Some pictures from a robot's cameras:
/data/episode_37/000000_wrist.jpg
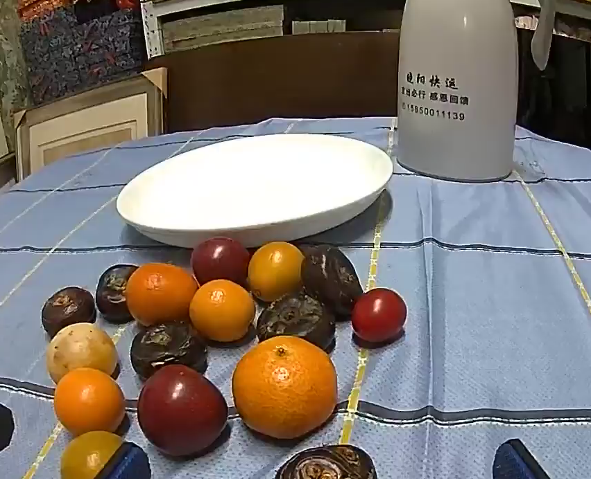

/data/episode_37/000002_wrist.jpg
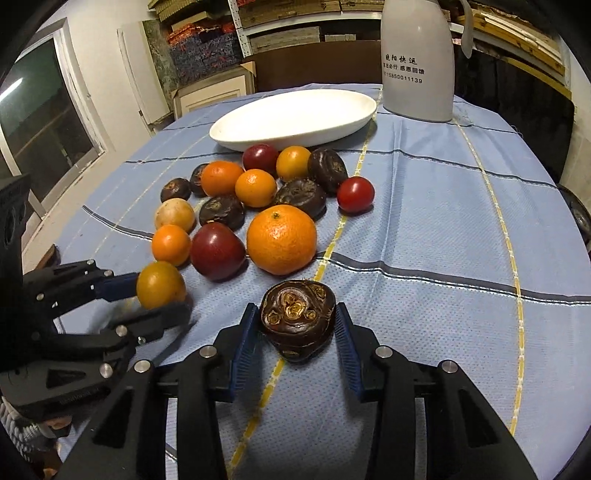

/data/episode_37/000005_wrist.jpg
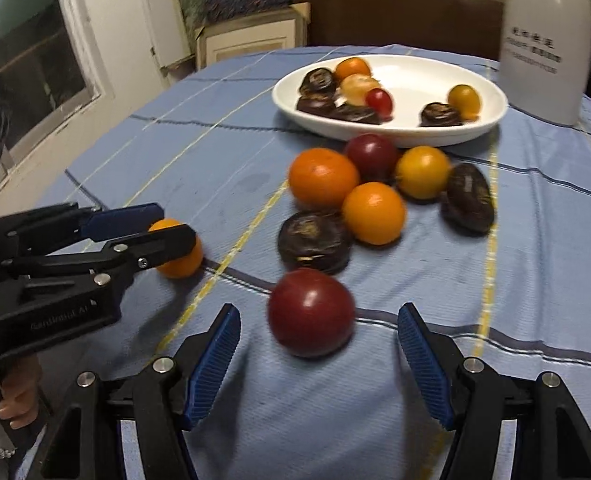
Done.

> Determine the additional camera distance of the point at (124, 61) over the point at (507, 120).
Approximately 0.743 m.
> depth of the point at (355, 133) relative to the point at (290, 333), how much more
Approximately 0.087 m.
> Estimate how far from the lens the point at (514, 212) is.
Approximately 0.163 m.
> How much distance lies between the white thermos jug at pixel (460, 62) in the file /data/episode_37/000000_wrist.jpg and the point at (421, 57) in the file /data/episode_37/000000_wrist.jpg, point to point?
Approximately 0.042 m.
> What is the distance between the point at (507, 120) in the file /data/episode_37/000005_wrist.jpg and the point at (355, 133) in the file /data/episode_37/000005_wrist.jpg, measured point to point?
Approximately 0.212 m.
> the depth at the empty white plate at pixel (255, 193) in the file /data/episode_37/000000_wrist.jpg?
Approximately 0.429 m.
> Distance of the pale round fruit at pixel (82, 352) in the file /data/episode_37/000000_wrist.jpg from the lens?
Approximately 0.205 m.
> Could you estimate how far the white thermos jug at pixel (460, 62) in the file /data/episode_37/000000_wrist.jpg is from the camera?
Approximately 0.387 m.
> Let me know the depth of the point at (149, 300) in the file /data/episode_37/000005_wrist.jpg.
Approximately 0.173 m.
